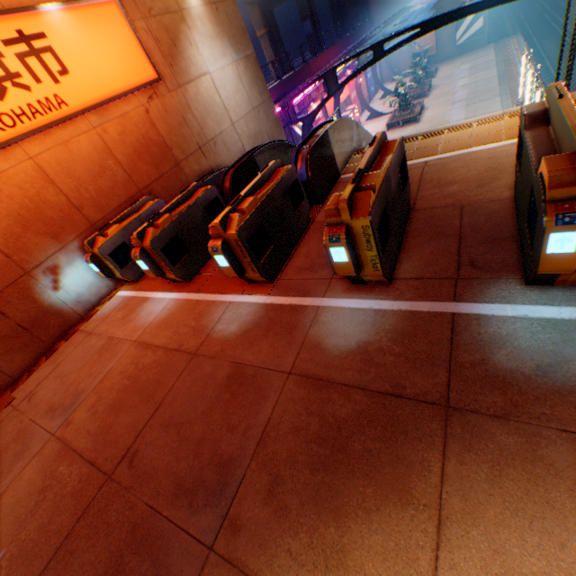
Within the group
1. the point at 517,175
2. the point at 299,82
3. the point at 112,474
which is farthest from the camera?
the point at 299,82

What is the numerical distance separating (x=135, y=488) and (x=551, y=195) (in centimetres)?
433

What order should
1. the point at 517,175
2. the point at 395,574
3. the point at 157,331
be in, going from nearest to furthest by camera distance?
the point at 395,574 < the point at 517,175 < the point at 157,331

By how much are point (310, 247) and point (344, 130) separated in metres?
3.61

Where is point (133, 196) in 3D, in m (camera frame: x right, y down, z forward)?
(-3.74, -2.21, 6.98)

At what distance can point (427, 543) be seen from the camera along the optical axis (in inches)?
70.0

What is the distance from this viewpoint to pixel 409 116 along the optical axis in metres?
24.5

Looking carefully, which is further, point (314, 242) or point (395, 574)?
point (314, 242)

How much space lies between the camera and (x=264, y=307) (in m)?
4.08

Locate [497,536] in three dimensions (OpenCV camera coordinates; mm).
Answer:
(1225, 1457, 1687)

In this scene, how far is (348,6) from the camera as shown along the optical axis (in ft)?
168

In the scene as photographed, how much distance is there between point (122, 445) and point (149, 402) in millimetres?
498

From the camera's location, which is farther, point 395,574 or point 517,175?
point 517,175

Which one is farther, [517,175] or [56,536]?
[517,175]

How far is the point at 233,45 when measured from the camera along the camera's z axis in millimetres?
9758

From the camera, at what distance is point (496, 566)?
1608 mm

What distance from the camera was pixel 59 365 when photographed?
508 cm

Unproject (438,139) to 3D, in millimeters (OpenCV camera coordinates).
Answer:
(3063, -3008, 5852)

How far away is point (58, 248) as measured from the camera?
5.73 m

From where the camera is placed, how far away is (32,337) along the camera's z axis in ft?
17.8

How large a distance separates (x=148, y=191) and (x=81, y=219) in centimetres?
180

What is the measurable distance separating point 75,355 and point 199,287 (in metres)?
2.51

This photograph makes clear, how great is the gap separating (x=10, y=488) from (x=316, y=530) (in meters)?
3.83
